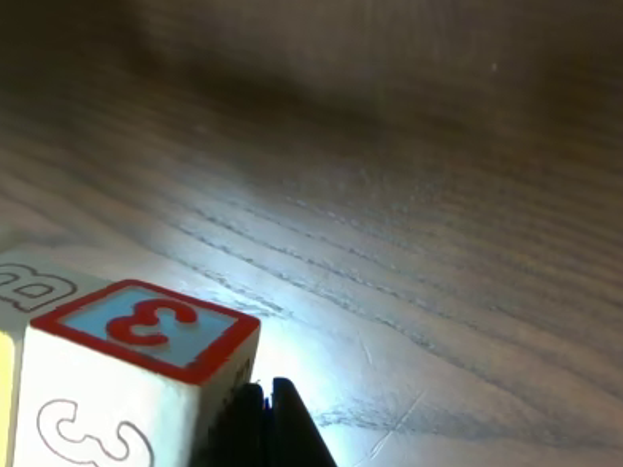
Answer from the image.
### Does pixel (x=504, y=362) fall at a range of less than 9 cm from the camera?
Nope.

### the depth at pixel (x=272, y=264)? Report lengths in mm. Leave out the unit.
190

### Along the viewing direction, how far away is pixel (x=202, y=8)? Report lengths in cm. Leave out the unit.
18.2

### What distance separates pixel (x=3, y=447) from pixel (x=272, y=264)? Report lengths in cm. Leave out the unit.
11.8

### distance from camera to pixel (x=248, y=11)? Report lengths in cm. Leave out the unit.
17.9

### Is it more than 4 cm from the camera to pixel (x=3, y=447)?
Yep.

